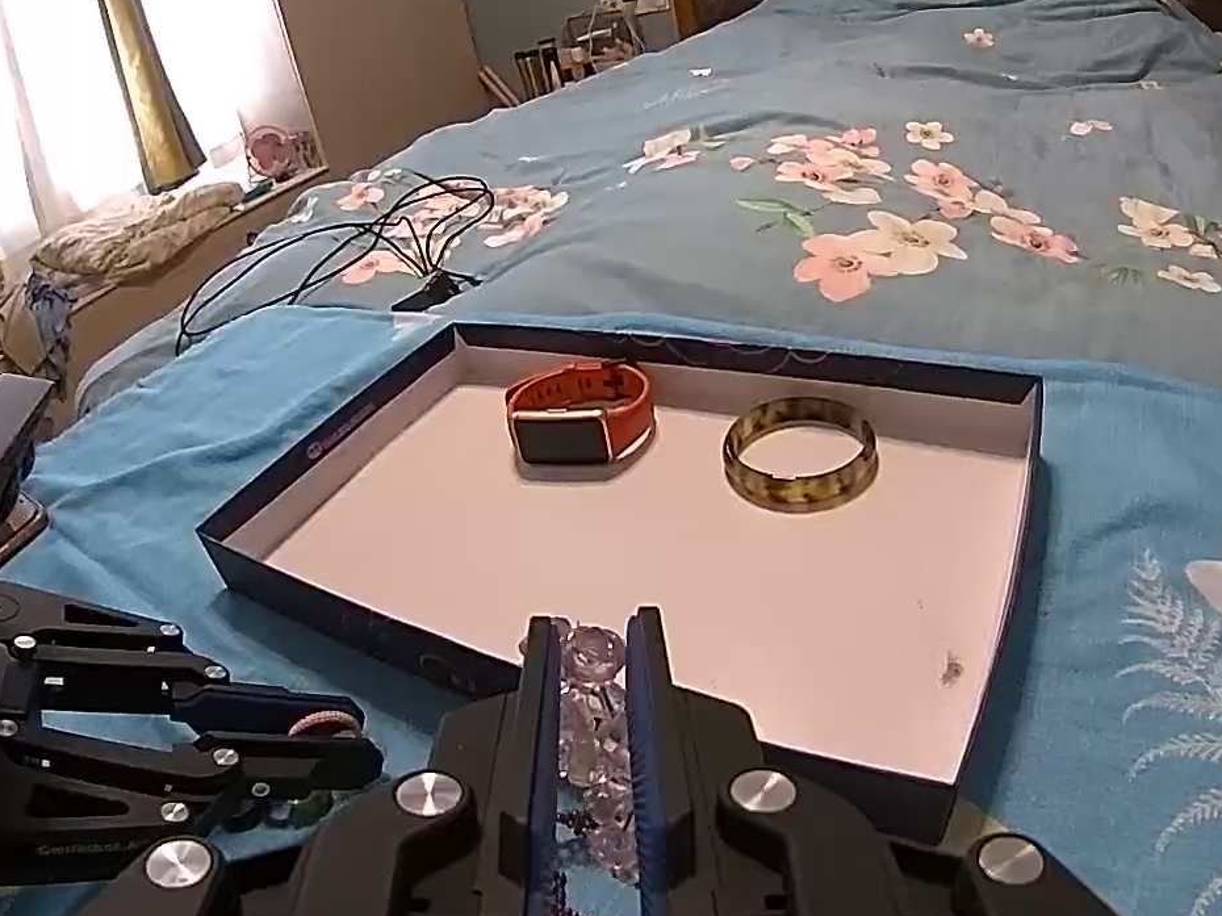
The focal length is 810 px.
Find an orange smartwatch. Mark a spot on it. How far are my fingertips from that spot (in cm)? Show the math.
Where the fingertips would meet: pixel (593, 665), depth ~ 12.9 cm
Orange smartwatch: pixel (570, 436), depth ~ 33.9 cm
Ahead = object depth - fingertip depth = 33.9 - 12.9 = 21.0 cm
Right of the fingertips ~ -0.8 cm
Down from the fingertips ~ -3.9 cm
Total distance = sqrt(ahead**2 + right**2 + down**2) = sqrt(21.0**2 + (-0.8)**2 + (-3.9)**2) = 21.4 cm
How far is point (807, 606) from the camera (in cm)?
25.4
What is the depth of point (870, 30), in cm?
148.0
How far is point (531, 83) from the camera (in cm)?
244.9
